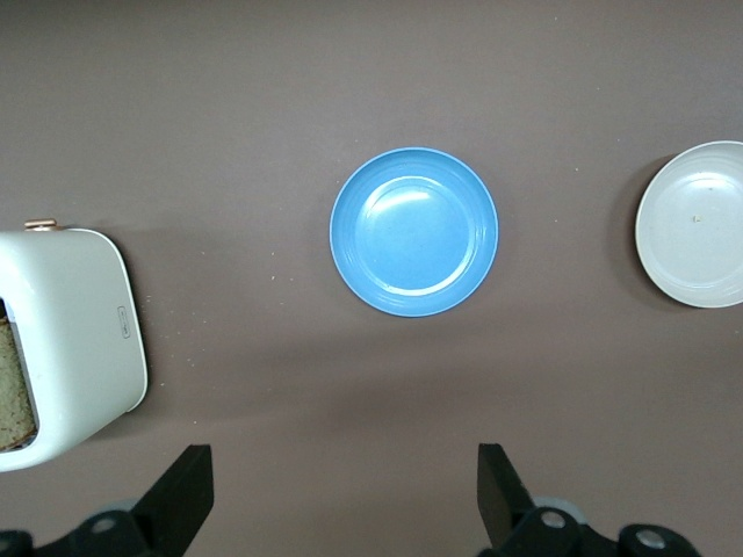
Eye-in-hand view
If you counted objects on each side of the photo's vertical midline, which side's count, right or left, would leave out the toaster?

Right

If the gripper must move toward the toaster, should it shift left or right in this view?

Left

